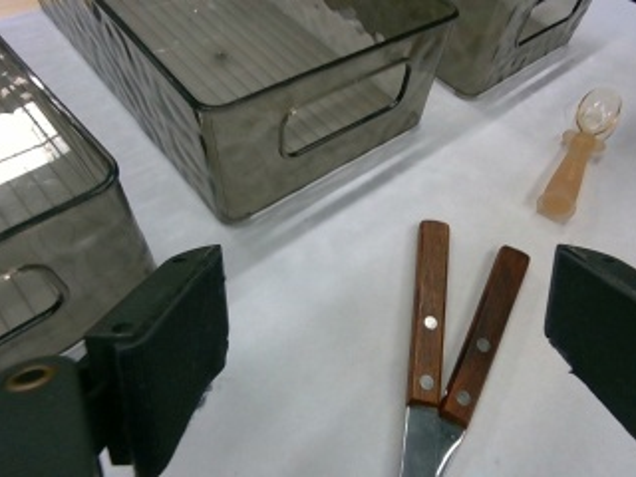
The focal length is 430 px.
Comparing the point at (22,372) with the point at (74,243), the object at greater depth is the point at (74,243).
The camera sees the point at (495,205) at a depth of 24.8 centimetres.
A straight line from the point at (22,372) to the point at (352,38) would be 29.0 centimetres long.
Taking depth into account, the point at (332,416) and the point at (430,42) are 18.9 centimetres apart.
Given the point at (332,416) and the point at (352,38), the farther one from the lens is the point at (352,38).
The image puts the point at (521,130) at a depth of 28.9 centimetres.
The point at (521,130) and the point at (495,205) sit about 7.8 centimetres from each other.
